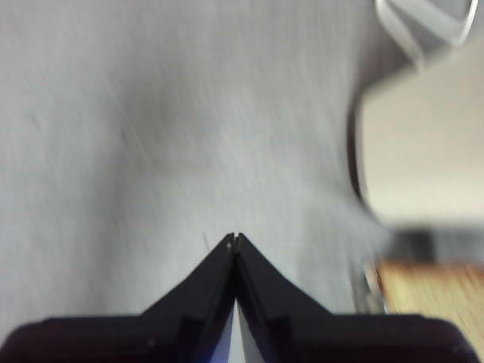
<question>Cropping away the half of the image without the bread at column 436, row 300, which half would be kept, right or left?
[1] right [2] left</question>
<answer>[1]</answer>
<question>Which has less clearance from the photo's top edge, the toaster at column 420, row 147 or the bread at column 436, row 300?
[1] the bread [2] the toaster</question>
<answer>[2]</answer>
